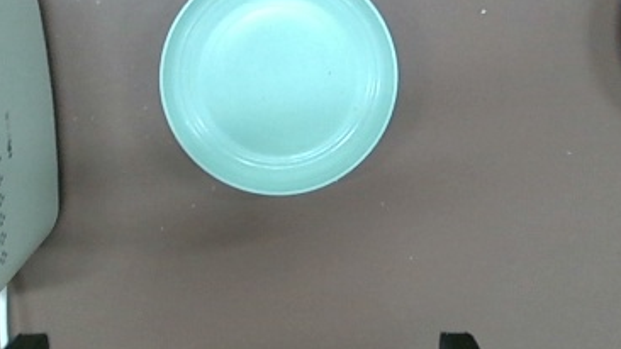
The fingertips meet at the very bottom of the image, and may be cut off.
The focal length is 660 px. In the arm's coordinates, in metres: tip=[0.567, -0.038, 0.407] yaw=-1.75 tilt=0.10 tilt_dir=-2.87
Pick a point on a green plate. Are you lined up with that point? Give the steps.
Green plate: at (277, 73)
Spot straight below the gripper: (254, 85)
Offset right in the picture: about 0.020 m
Offset up in the picture: about 0.010 m
Picture right, in the arm's axes = (cos(yaw), sin(yaw)) = (cos(-1.75), sin(-1.75)) = (-0.178, -0.984)
Picture up, in the arm's axes = (-sin(yaw), cos(yaw)) = (0.984, -0.178)
Move = offset right * picture right + offset up * picture up = 0.020 * (-0.178, -0.984) + 0.010 * (0.984, -0.178) = (0.006, -0.021) m
Target = tip + move = (0.567, -0.038) + (0.006, -0.021) = (0.573, -0.059) m
Distance to move = sqrt(0.006^2 + (-0.021)^2) = 0.022 m
Lined up (within 0.02 m)? 0.022 >= 0.02, so no
